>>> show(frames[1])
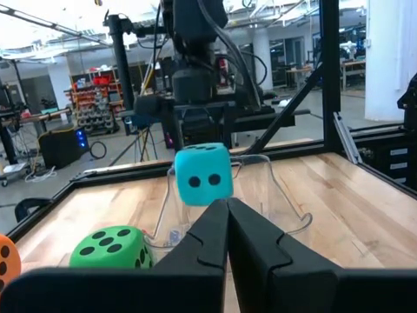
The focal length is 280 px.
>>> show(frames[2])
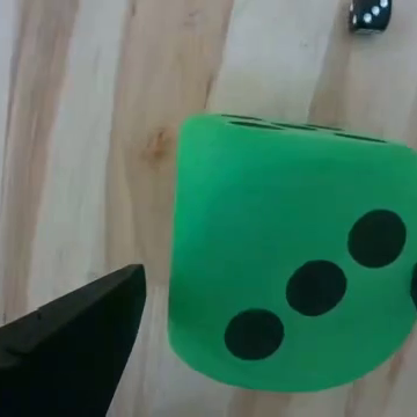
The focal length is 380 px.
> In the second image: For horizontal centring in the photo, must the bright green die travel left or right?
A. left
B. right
A
